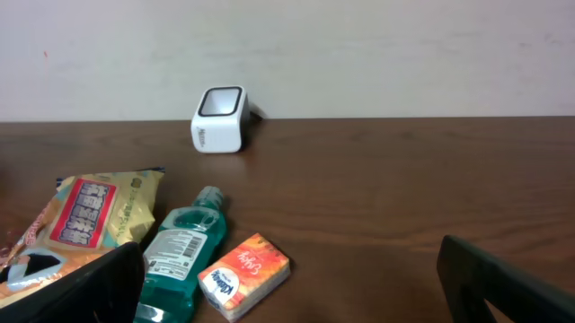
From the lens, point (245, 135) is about 52.6 centimeters away.
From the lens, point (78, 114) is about 71.7 centimeters away.
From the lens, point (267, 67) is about 56.1 centimeters away.
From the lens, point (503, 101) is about 50.6 centimeters away.
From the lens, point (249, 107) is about 61.1 centimeters away.
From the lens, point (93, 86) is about 66.5 centimeters away.
